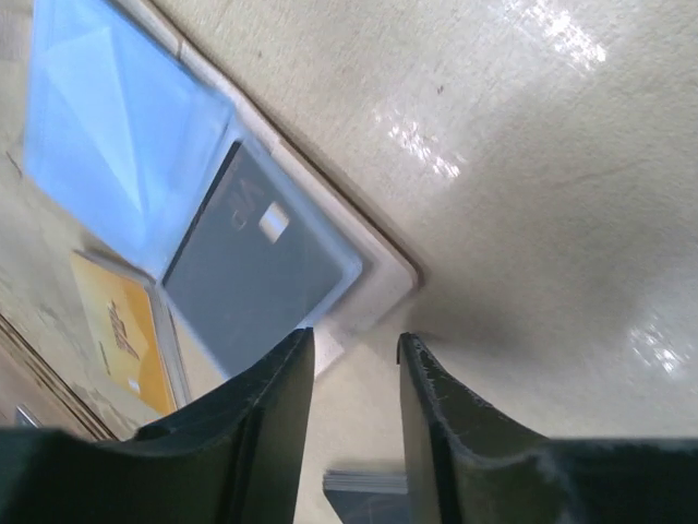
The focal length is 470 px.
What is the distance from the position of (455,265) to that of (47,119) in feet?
0.548

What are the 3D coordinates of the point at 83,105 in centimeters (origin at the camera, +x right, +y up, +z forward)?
(-9.5, 5.6, 17.5)

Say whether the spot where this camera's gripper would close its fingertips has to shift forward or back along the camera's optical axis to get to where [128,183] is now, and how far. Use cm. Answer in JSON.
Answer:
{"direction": "forward", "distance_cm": 3.5}

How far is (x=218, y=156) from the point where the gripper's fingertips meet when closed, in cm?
7.3

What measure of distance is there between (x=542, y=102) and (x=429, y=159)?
32 mm

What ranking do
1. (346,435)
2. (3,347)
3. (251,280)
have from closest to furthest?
(251,280), (346,435), (3,347)

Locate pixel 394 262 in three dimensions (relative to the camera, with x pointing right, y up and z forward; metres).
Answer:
(0.014, 0.000, 0.141)

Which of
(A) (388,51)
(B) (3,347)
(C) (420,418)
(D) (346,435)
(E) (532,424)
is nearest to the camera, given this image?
(C) (420,418)

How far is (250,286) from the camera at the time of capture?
0.547 feet

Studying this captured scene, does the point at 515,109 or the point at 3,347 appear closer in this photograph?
the point at 515,109

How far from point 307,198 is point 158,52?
64mm

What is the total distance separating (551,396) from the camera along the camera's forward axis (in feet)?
0.442

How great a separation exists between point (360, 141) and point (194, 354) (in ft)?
0.492

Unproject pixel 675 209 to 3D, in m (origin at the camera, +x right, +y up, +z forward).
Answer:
(0.072, 0.012, 0.097)

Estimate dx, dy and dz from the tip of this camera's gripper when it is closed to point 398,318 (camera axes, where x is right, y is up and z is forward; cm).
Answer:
(1.4, 0.7, 0.5)

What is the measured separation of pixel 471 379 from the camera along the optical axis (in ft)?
0.484

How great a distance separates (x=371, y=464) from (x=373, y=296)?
0.088 meters

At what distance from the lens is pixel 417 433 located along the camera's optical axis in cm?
10.2

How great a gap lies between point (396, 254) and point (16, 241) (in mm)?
250

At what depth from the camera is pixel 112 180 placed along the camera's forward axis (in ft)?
0.612

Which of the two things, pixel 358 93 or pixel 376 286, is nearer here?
pixel 358 93

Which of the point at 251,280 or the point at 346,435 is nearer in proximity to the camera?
the point at 251,280

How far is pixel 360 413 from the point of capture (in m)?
0.185

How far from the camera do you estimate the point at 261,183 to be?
0.145 meters

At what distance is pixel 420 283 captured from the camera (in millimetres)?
143

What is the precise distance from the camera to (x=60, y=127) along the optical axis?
0.614ft

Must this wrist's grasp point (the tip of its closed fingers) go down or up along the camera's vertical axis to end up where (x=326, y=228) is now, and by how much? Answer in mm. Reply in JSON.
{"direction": "up", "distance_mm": 35}
